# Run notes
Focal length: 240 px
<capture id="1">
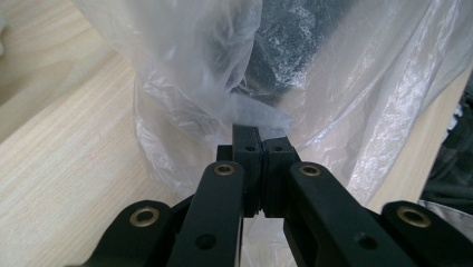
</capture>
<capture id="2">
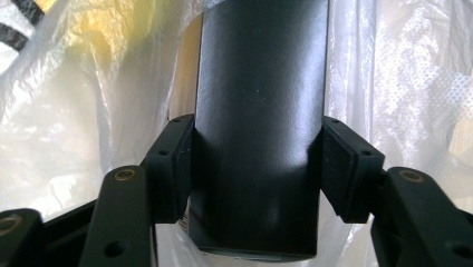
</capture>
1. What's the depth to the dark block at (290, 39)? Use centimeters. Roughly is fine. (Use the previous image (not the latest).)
about 14 cm
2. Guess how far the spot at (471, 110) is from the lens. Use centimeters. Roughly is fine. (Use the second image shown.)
about 14 cm
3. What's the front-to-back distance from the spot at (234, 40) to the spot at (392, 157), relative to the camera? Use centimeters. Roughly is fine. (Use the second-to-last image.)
about 3 cm
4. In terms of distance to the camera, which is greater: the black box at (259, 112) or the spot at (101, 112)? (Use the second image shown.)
the spot at (101, 112)
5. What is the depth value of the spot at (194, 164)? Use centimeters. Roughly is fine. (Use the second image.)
about 10 cm
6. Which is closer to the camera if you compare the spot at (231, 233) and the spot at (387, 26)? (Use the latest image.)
the spot at (231, 233)
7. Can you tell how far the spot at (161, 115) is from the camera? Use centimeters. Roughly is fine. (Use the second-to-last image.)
about 15 cm
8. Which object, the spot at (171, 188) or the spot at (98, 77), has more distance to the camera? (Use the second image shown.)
the spot at (98, 77)
